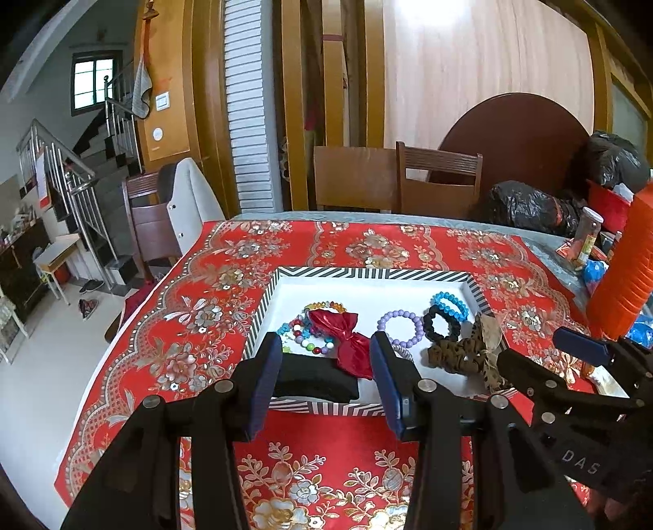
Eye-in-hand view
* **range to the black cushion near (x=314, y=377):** 25.2 centimetres
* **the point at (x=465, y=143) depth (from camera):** 94.9 centimetres
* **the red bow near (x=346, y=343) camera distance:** 28.1 centimetres
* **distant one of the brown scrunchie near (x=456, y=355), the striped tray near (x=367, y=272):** the striped tray
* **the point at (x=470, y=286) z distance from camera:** 37.7 centimetres
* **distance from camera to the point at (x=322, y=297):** 39.8 centimetres
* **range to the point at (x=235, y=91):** 86.2 centimetres
